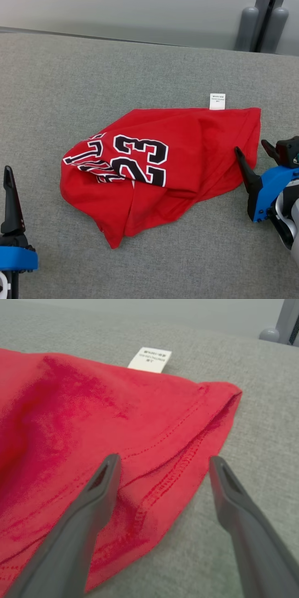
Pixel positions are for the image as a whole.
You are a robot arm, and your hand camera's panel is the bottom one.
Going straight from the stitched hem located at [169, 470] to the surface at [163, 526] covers 3.0 cm.
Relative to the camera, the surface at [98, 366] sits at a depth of 15.7 cm.
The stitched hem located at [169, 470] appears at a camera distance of 11.7 cm.
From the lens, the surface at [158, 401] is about 14.6 cm away.
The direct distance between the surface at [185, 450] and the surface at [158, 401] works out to 4.0 cm.
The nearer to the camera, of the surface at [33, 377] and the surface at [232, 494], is the surface at [232, 494].
